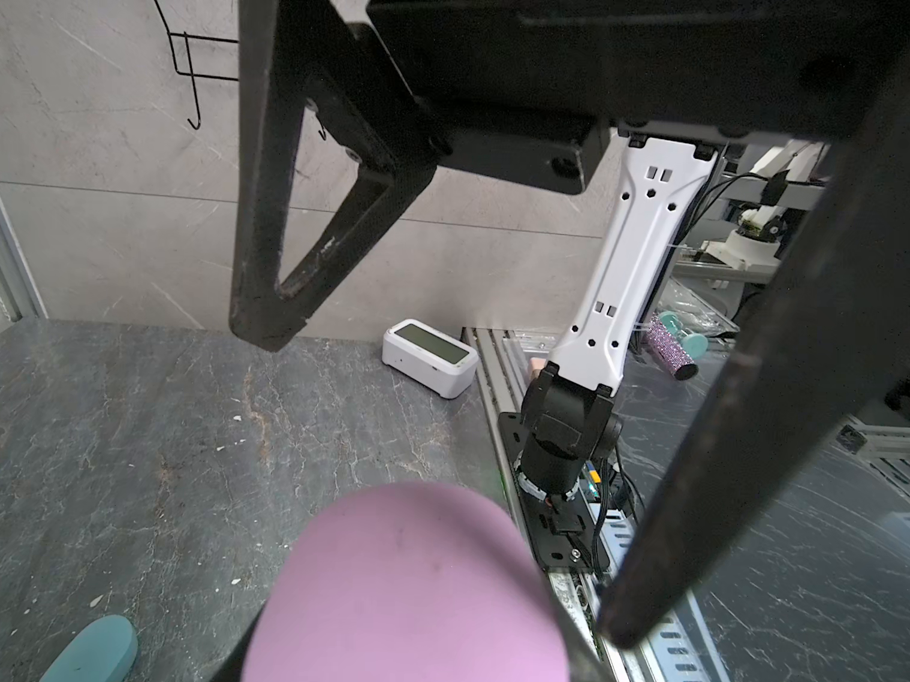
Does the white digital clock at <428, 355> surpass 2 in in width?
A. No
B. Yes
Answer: B
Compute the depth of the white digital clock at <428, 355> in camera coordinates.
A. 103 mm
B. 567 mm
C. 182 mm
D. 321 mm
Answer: B
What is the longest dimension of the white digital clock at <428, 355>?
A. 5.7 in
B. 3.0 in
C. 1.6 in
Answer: A
